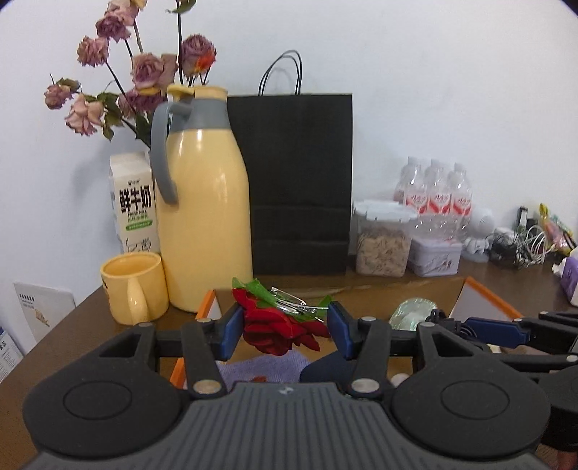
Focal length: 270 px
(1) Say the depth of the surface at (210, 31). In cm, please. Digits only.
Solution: 46.0
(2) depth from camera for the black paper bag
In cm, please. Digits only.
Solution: 46.1
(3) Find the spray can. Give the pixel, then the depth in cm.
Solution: not in this picture
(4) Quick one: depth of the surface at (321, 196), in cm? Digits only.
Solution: 46.4
